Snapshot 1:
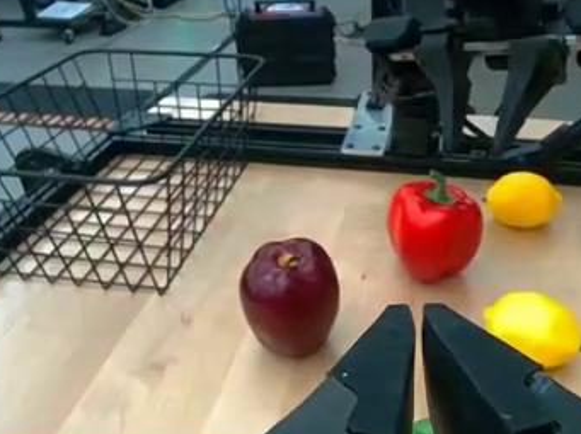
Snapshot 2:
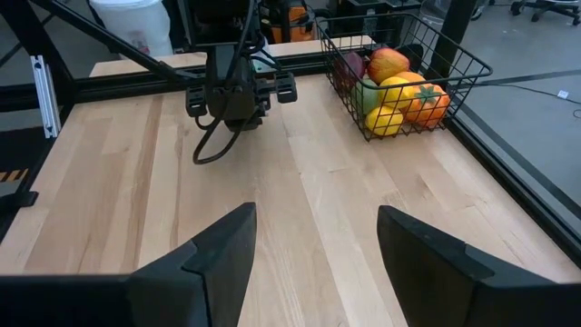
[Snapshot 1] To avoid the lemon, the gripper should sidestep left.
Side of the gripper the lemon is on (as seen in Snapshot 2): right
